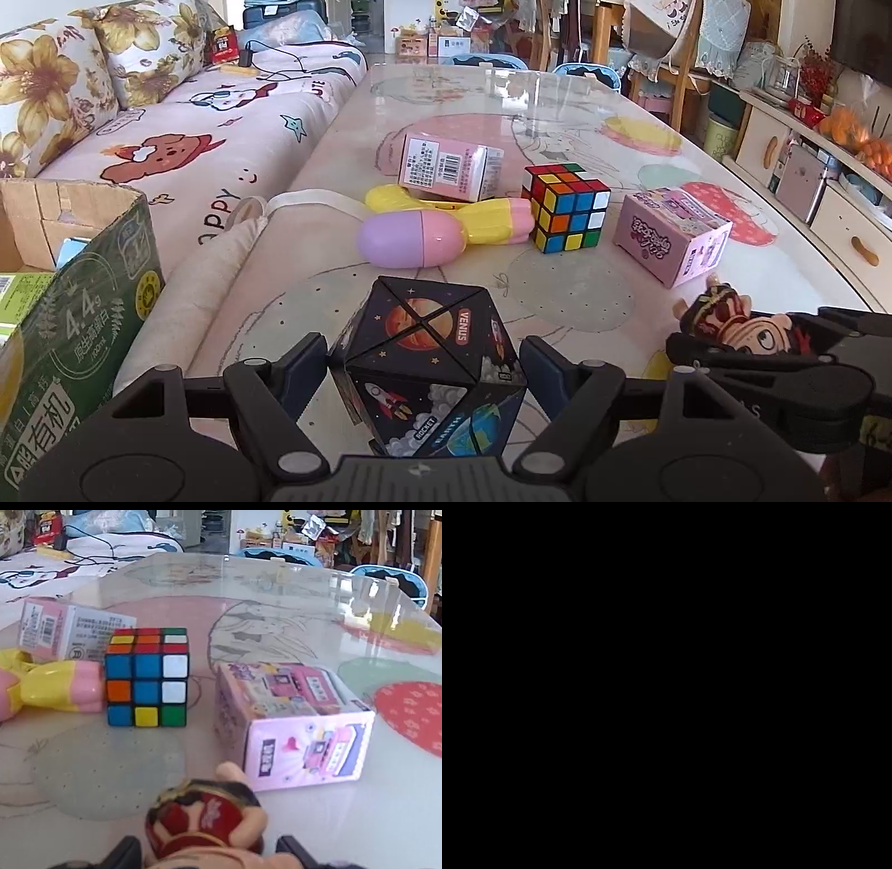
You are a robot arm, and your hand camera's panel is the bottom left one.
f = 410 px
Question: How far apart, point to point, are point (x=401, y=677) and point (x=100, y=738)?
a: 26.2 centimetres
b: 18.4 centimetres
c: 12.9 centimetres
d: 9.0 centimetres
Answer: a

Question: How far is point (x=100, y=738) from me, looking through this camera?
a: 23.0 centimetres
b: 15.9 centimetres
Answer: a

Question: Let me know the depth of point (x=189, y=863).
a: 8.8 centimetres
b: 18.3 centimetres
c: 12.7 centimetres
d: 26.5 centimetres
Answer: a

Question: What distance is point (x=216, y=580) from the camera at?
a: 65.1 centimetres
b: 98.5 centimetres
c: 149.2 centimetres
d: 226.0 centimetres
Answer: a

Question: Is point (x=326, y=766) less than 10 centimetres away from where the picture was taken?
a: Yes
b: No
Answer: b

Question: Need to know if point (x=131, y=750) is further from the camera than point (x=401, y=677).
a: Yes
b: No
Answer: b

Question: What's the distance from my viewpoint to point (x=314, y=651)?
a: 71.3 centimetres
b: 38.4 centimetres
Answer: b

